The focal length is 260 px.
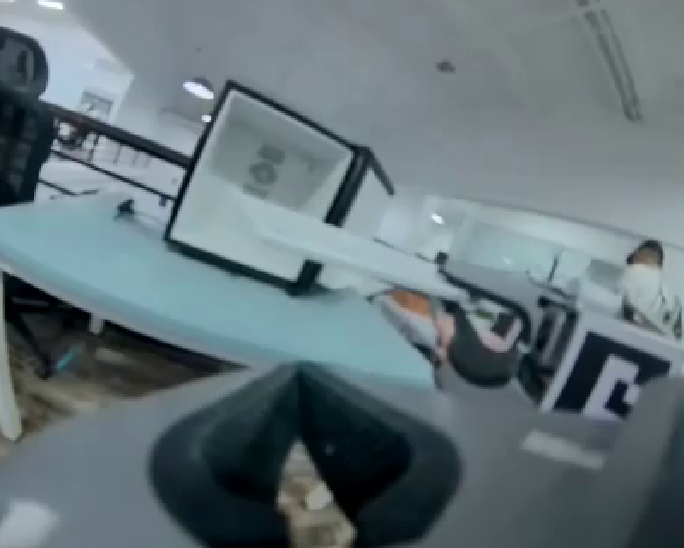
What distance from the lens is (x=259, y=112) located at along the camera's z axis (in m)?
0.56

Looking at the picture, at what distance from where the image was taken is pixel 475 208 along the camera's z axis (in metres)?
4.45

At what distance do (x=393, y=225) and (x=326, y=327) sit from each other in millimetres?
3921

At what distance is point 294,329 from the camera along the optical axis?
556 mm

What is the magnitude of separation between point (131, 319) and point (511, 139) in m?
3.72

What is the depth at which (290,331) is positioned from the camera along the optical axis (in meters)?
0.54

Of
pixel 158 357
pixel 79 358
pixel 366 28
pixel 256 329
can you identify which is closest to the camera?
pixel 256 329

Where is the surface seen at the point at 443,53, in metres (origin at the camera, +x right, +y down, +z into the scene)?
(1.042, -1.985, 1.869)

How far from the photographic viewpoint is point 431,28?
1.62 metres

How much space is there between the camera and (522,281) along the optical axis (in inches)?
7.28

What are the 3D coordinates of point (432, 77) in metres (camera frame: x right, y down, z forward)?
(1.035, -1.988, 2.219)

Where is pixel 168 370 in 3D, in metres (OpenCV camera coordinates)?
(-0.777, 0.480, 1.011)

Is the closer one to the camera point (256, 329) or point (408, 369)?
point (256, 329)

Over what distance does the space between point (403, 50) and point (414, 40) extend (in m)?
0.18

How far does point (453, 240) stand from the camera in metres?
4.68

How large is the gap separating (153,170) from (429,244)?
227.06 inches

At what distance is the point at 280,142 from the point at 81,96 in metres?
5.27

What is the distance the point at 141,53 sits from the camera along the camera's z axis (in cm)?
228.7

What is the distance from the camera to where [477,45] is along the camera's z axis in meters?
1.64

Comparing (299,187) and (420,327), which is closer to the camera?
(299,187)

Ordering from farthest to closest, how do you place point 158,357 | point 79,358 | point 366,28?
point 366,28, point 158,357, point 79,358

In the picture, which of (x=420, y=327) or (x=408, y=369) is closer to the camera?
(x=408, y=369)

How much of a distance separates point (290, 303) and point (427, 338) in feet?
2.60
